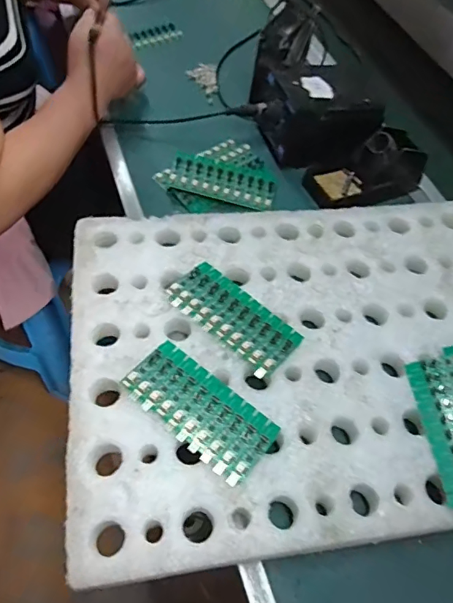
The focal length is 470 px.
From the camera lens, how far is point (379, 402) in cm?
44.2

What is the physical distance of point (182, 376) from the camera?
1.427ft

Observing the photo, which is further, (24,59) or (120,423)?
(24,59)

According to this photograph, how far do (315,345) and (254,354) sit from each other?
66 millimetres

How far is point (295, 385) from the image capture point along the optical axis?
0.445 m

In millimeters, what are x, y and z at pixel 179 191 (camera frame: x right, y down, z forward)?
(-61, -141, 614)

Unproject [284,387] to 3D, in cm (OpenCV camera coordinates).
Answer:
(5.5, 8.2, 44.2)

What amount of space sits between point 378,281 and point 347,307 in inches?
2.27

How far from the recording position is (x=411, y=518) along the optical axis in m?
0.375

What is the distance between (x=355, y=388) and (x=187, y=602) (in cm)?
89.0

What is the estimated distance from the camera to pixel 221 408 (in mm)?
419

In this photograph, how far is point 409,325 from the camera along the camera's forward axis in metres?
0.497

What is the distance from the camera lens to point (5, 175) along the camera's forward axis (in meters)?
0.559

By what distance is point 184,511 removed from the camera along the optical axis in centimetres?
37.1

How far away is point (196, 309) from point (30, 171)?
28.2cm

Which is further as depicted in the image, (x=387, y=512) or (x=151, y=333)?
(x=151, y=333)

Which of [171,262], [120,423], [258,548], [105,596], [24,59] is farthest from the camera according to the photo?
[105,596]

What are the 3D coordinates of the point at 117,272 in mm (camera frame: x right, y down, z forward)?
(-115, -31, 500)

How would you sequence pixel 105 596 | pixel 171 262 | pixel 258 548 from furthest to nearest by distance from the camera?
pixel 105 596 > pixel 171 262 > pixel 258 548

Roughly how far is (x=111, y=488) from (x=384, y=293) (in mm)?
345

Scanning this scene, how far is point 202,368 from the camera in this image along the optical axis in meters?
0.442

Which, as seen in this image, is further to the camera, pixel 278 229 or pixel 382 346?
pixel 278 229

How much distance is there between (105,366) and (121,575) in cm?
17.7
